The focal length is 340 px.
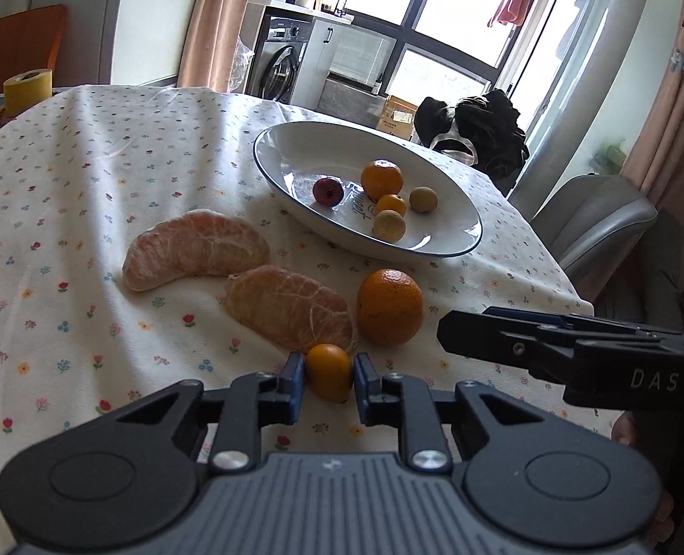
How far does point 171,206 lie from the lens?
0.731ft

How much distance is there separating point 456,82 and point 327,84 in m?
1.07

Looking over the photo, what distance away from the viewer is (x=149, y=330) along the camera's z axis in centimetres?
15.1

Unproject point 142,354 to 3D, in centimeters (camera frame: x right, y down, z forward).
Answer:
(-9.3, 3.6, 13.6)

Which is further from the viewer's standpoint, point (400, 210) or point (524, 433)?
point (400, 210)

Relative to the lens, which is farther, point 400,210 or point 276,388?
point 400,210

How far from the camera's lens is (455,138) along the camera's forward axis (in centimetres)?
110.9

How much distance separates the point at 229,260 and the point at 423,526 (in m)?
0.18

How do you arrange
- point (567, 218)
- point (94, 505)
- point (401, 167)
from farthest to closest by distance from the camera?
point (567, 218) → point (401, 167) → point (94, 505)

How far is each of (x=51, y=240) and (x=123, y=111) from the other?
9.81 inches

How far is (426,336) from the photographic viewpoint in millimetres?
217

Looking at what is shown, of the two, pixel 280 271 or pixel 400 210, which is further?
pixel 400 210

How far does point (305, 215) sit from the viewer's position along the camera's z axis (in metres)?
0.21

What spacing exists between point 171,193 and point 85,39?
88.8 cm

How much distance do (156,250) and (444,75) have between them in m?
2.88

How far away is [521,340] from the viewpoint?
0.12 meters

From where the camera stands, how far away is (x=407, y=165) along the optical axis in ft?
1.15

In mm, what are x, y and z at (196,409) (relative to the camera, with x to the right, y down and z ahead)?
(-38, 35, 79)

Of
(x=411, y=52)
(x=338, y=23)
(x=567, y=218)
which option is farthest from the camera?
(x=411, y=52)

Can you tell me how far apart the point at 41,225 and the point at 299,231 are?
0.20 m

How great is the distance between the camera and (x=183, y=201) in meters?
0.23

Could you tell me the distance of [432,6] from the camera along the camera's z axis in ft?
6.37

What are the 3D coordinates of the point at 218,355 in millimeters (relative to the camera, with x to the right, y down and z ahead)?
(-62, 39, 158)
